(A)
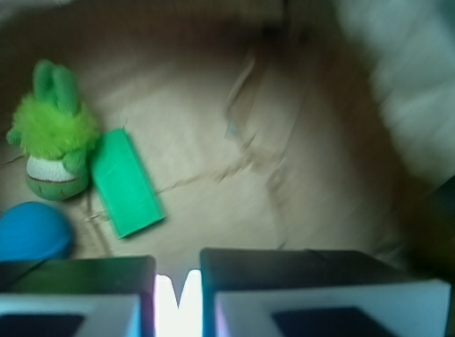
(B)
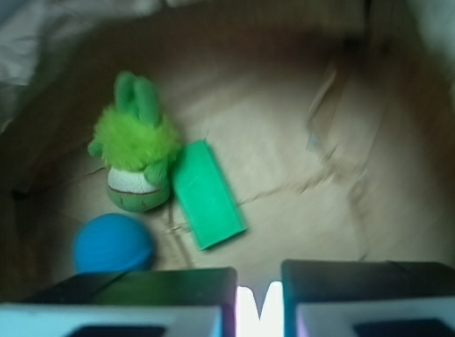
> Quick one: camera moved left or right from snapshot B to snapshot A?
Right
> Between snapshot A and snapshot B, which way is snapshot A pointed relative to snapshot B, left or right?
Right
